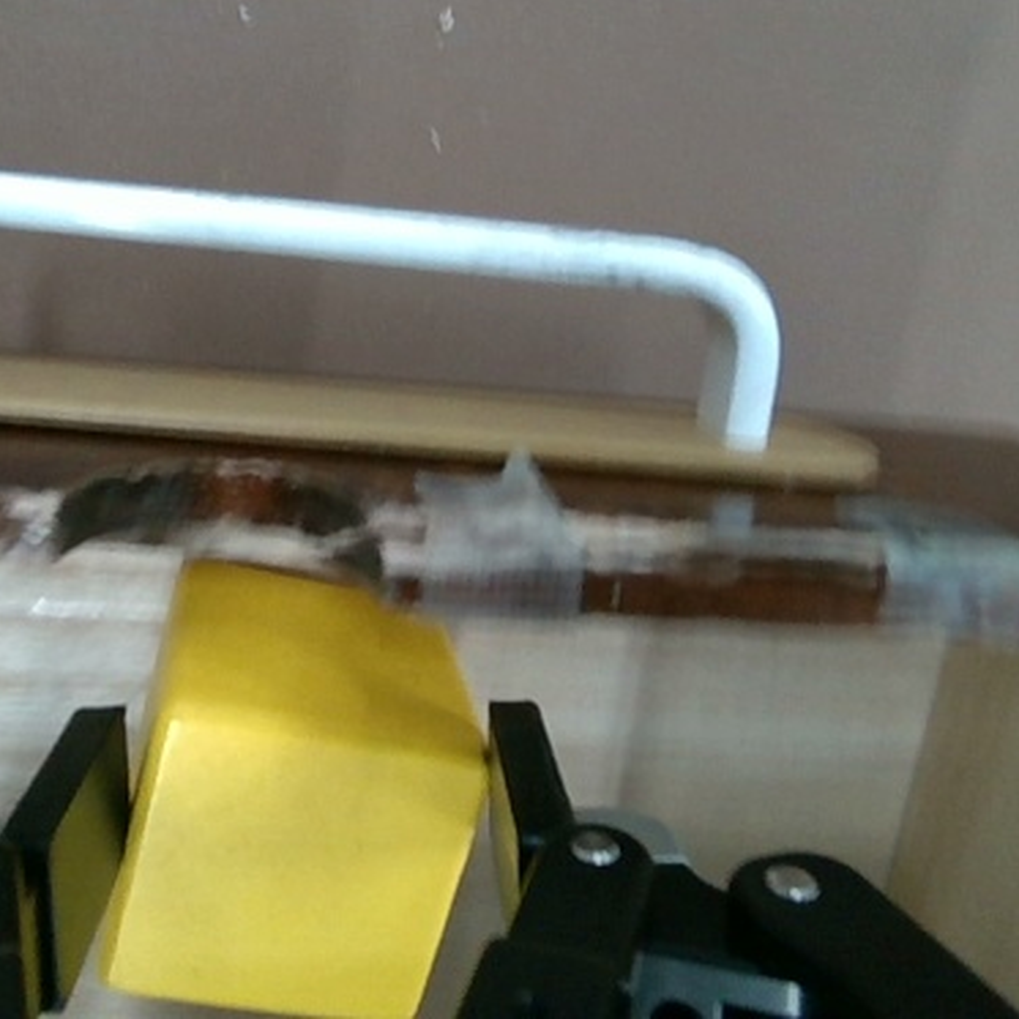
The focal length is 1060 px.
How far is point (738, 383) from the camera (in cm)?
16.5
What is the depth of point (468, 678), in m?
0.197
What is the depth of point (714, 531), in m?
0.137
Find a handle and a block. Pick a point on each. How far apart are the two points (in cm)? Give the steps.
Handle: at (206, 214), depth ≈ 15.1 cm
Block: at (293, 801), depth ≈ 14.1 cm
Gap in the image plane ≈ 8.1 cm
Depth gap = 15.1 − 14.1 = 1.0 cm
Straight-line distance = √(gap in the image plane² + depth gap²) = √(8.1² + 1.0²) = 8.2 cm
